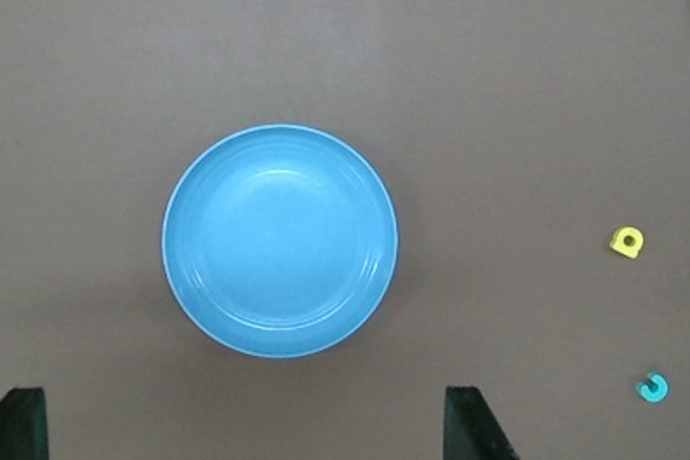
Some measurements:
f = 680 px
In the pointing direction, the distance still to close between the jaws and the blue plate near (x=278, y=233) is 42cm.
